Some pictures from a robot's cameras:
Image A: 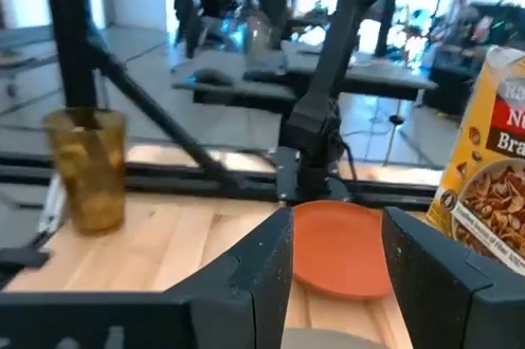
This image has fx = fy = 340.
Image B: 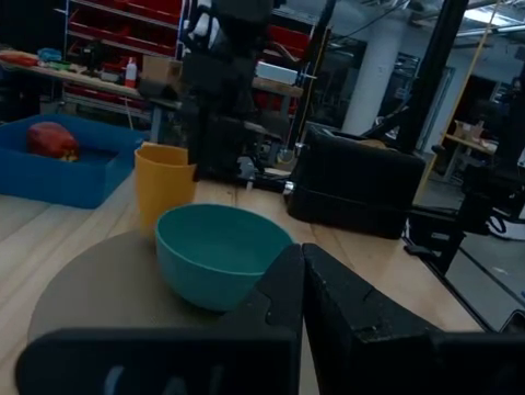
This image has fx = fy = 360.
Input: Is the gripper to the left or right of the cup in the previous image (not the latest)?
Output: right
